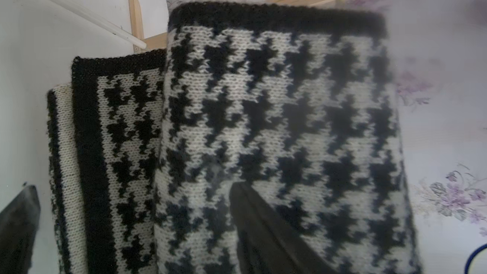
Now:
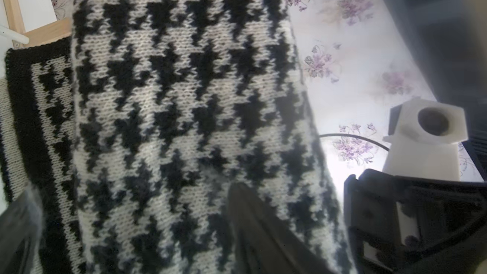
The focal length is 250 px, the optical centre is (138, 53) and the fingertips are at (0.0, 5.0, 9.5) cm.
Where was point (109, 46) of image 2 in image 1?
[206, 85]
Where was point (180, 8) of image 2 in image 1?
[279, 58]
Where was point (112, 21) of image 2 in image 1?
[212, 62]
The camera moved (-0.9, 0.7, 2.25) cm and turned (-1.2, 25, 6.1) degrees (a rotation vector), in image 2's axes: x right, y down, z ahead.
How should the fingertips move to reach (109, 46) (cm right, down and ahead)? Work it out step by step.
Same point in image 1: (206, 85)
Lens distortion: small, but non-square pixels can throw off triangulation
Estimated depth ≈ 10.6 cm
Right of the camera = (x - centre x) · depth / focal length = (109 - 138) · 10.6 / 250 = -1.2 cm
Down from the camera = (y - centre y) · depth / focal length = (46 - 53) · 10.6 / 250 = -0.3 cm
From the fingertips = (right, down, depth) - fingertips = (-1.2, -0.3, 10.6) - (0.0, 5.0, 9.5) = (-1.2, -5.3, 1.1) cm
Would closing now pinch that exact spot? no
